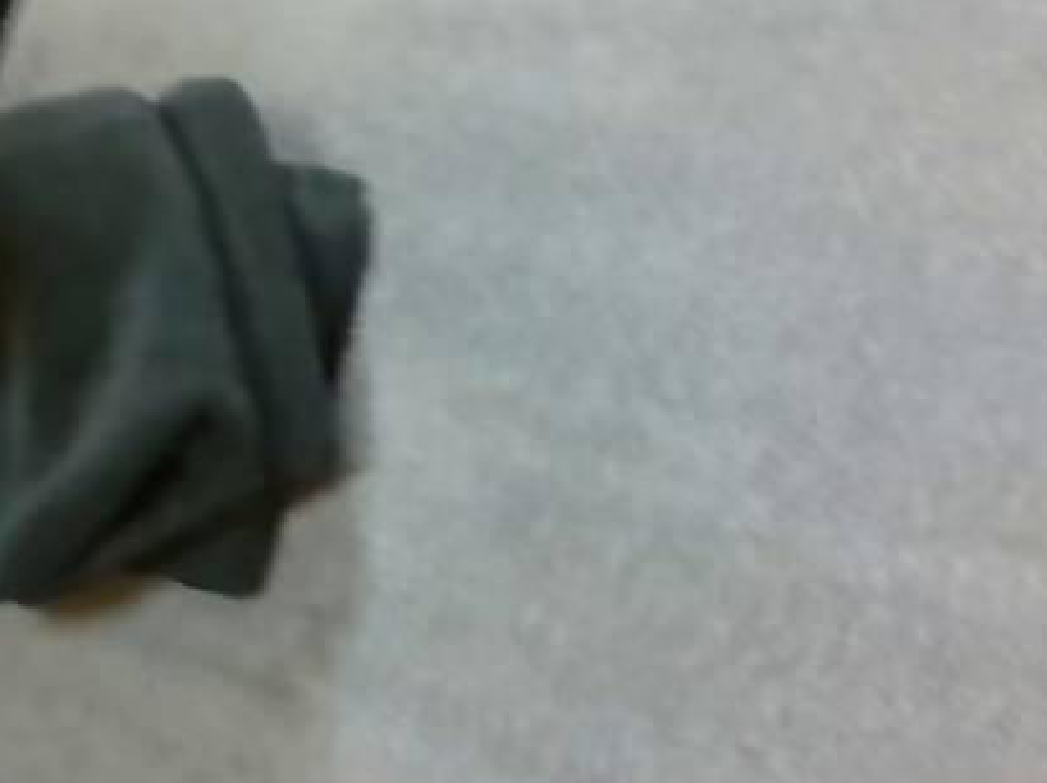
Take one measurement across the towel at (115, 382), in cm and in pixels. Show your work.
Real span ≈ 15.9 cm
Opposite edges: (96, 579), (143, 97)
Span in the image = √((143 - 96)² + (579 - 97)²) = 484 px
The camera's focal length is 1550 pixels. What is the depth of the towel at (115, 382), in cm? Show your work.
Distance from the camera = focal length × real span / span in the image = 1550 × 15.9 / 484 = 50.9 cm
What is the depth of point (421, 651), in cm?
47.7
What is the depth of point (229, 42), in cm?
60.7
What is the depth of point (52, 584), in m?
0.52
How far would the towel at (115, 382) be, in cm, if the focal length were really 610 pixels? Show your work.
Distance from the camera = focal length × real span / span in the image = 610 × 15.9 / 484 = 20.0 cm
